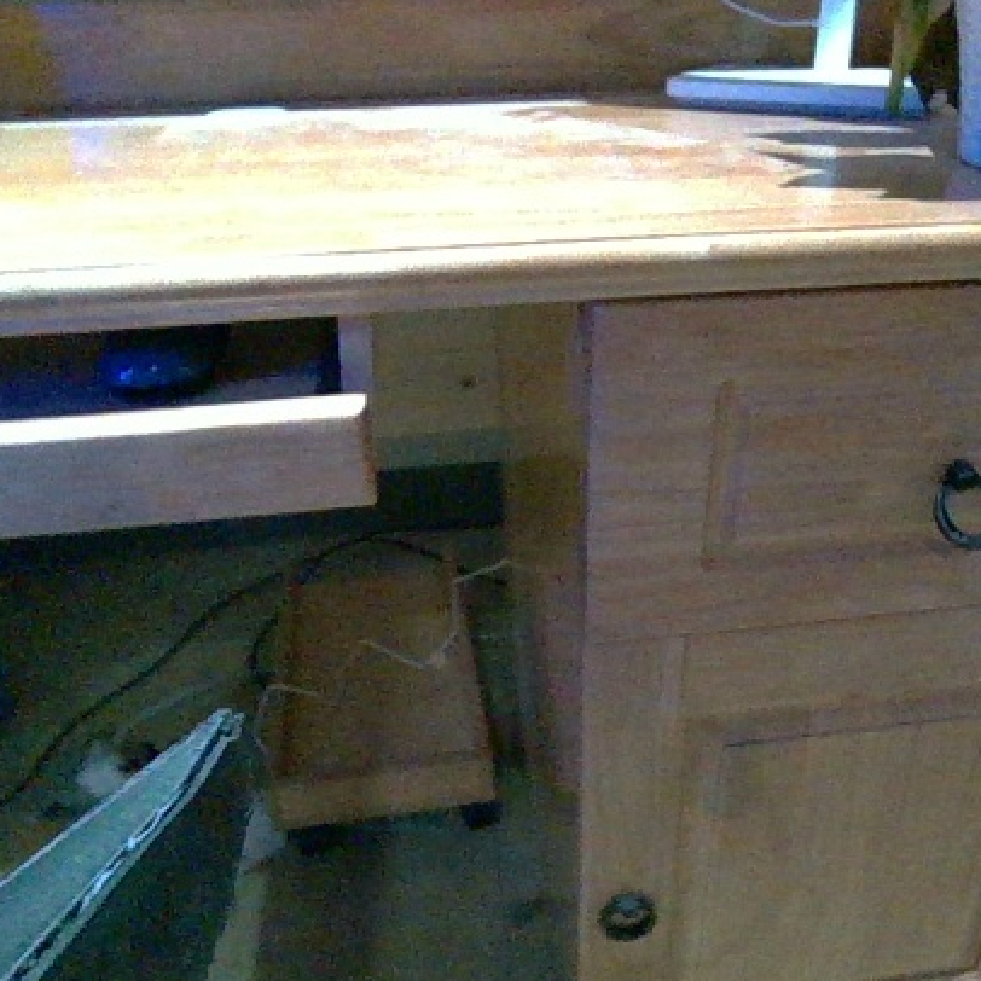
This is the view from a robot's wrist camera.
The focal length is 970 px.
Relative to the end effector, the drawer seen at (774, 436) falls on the right.
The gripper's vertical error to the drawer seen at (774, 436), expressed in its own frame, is 132 mm down.
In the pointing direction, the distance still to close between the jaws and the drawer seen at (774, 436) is 372 mm.
